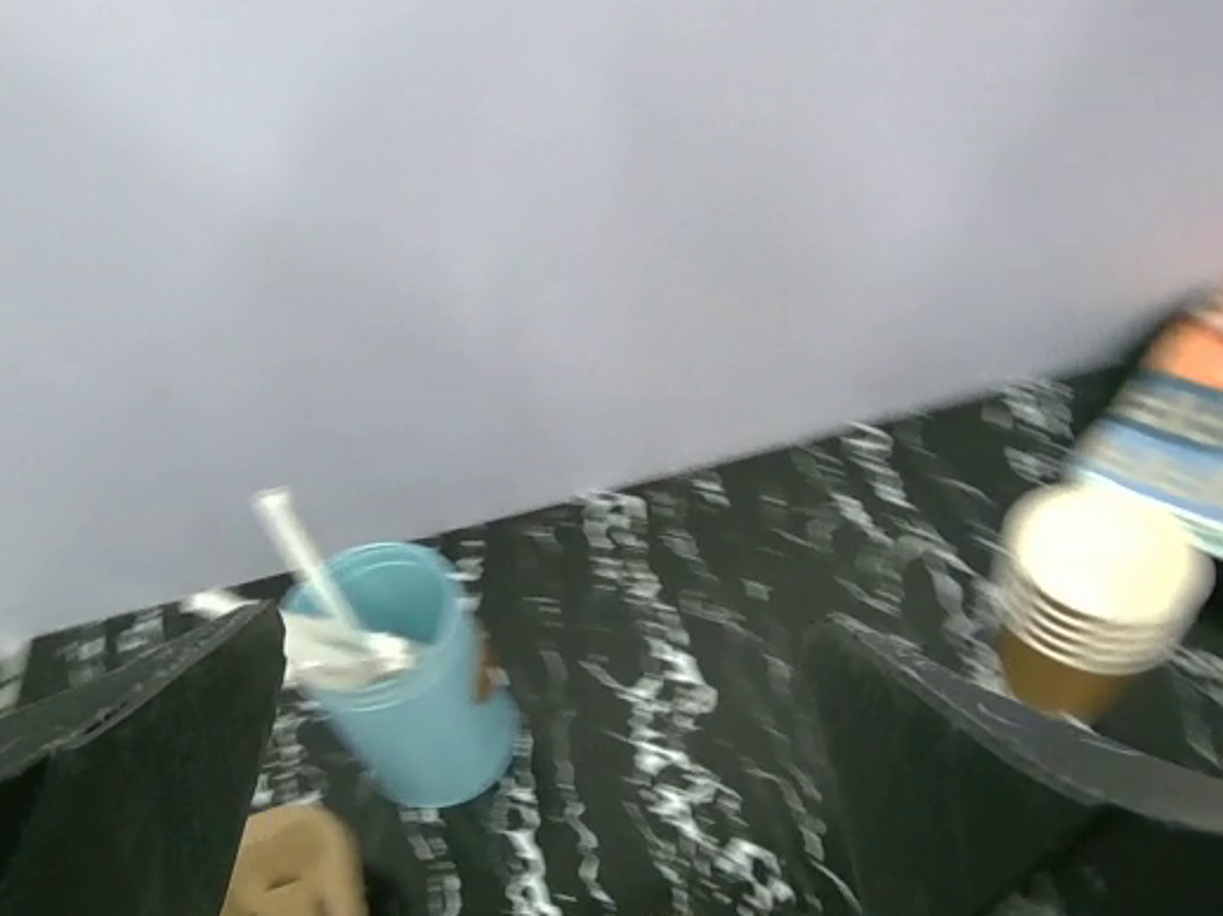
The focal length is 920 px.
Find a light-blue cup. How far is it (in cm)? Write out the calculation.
Position in the image: (433, 744)
Opposite edges: (342, 552), (459, 803)
Size in pixels = √((459 − 342)² + (803 − 552)²) = 277 px
Real size ≈ 18.4 cm
Depth = focal length × real size / size in pixels = 920 × 18.4 / 277 = 61.1 cm
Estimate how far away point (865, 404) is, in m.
0.747
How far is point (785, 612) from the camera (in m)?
0.661
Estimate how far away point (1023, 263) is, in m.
0.663
